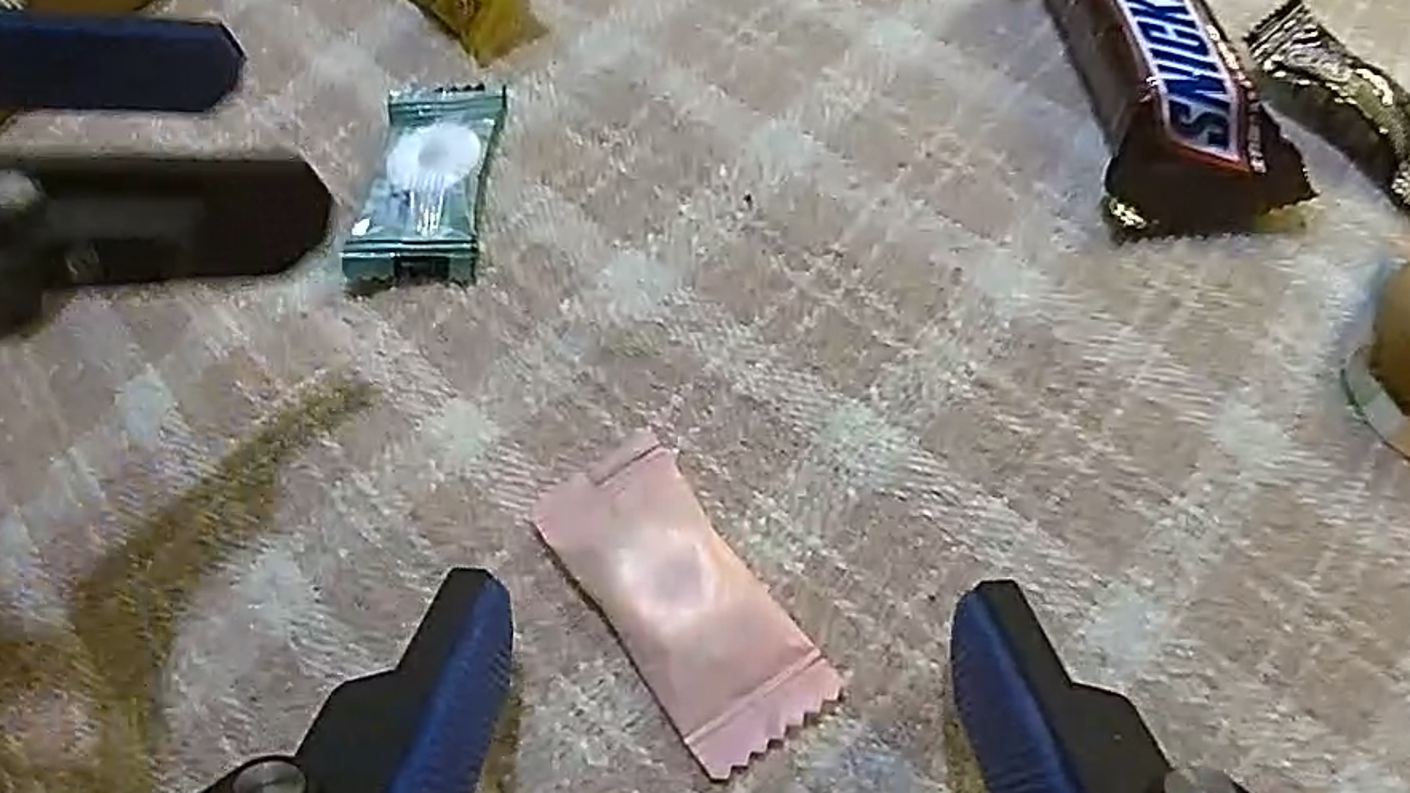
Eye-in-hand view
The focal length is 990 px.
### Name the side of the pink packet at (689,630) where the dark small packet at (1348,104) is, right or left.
right

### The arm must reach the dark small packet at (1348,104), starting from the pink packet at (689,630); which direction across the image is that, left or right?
right

